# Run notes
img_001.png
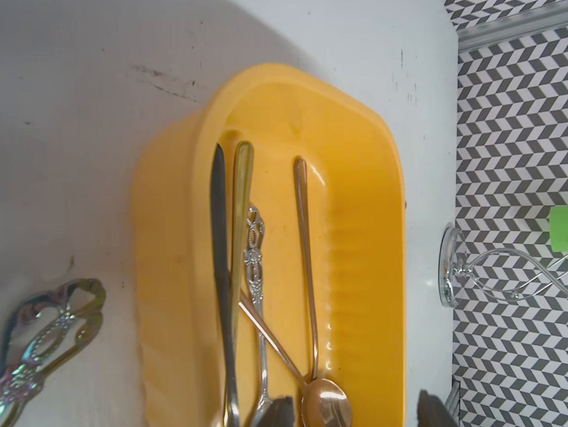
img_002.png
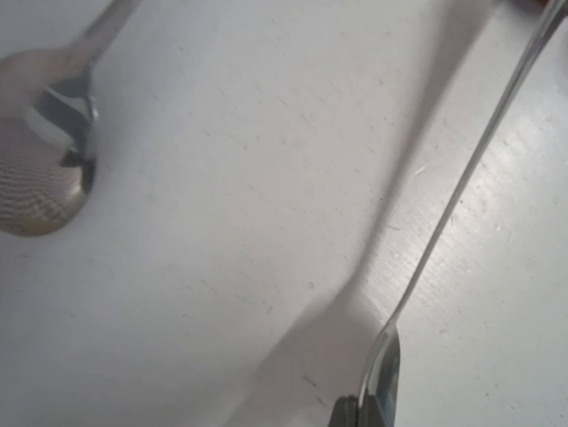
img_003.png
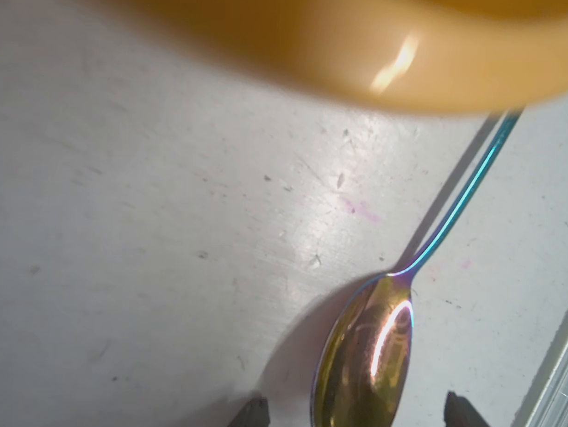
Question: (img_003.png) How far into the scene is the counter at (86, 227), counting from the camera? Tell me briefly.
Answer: Somewhere near 75 mm.

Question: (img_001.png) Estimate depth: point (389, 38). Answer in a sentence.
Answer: The camera is 390 mm from point (389, 38).

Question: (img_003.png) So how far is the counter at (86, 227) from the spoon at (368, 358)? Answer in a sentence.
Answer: The distance is about 79 mm.

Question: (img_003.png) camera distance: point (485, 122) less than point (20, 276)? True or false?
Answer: false

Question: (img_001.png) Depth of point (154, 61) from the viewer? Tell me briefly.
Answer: Estimated at 164 mm.

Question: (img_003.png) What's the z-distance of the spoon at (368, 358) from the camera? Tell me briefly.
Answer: 91 mm, roughly.

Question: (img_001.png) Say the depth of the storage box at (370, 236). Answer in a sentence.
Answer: It's about 233 mm away.

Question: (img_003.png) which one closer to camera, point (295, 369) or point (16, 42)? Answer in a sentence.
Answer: Point (16, 42) is nearer.

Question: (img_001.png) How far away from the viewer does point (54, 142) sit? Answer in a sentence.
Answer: It's about 135 mm away.

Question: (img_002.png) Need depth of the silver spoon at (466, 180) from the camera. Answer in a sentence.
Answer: It's roughly 107 mm from the lens.

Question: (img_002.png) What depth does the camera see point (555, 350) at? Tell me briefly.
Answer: Somewhere near 114 mm.

